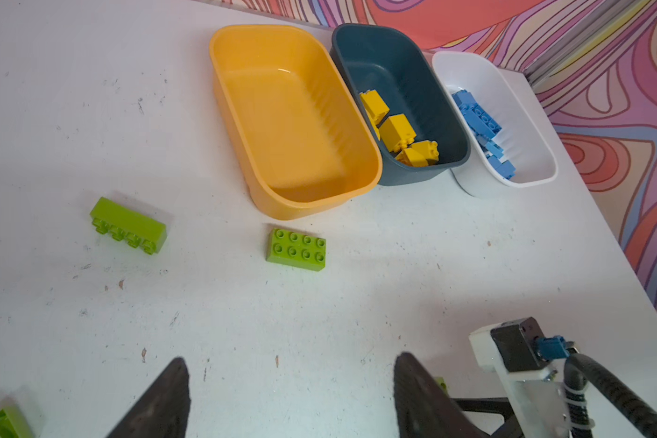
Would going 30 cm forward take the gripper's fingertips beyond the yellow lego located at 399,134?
No.
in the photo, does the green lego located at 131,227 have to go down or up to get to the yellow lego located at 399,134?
Up.
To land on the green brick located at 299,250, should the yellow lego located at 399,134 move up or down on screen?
Down.
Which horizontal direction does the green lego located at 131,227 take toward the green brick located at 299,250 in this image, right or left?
Right.
